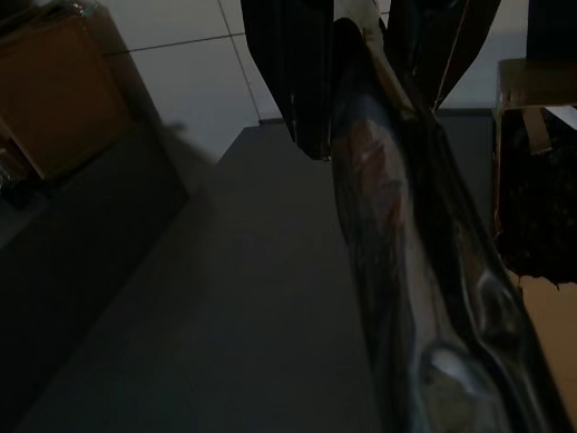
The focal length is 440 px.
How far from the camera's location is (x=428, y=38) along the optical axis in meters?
0.069

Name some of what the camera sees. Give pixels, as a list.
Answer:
- metal broom handle (385, 218)

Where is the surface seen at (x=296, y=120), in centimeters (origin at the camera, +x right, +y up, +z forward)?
(0.2, 1.8, 8.1)

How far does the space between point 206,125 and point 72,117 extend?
0.280 meters

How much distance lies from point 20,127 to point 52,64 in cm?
13.8

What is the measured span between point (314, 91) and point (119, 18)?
3.308 feet

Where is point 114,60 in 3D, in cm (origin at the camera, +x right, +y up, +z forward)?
(-39.5, 35.4, 101.1)

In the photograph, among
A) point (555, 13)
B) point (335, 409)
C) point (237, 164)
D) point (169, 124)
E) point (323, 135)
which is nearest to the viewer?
point (323, 135)

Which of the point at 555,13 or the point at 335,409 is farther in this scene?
the point at 555,13

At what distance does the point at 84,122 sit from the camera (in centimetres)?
94.0

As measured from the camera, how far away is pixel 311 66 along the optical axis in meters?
0.071

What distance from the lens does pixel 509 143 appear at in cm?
70.2

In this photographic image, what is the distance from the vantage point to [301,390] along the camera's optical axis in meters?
0.468

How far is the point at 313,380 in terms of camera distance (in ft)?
1.554

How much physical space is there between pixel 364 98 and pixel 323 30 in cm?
1.2

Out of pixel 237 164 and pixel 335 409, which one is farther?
pixel 237 164

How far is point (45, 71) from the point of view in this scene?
862 millimetres

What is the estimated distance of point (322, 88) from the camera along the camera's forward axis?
74 millimetres
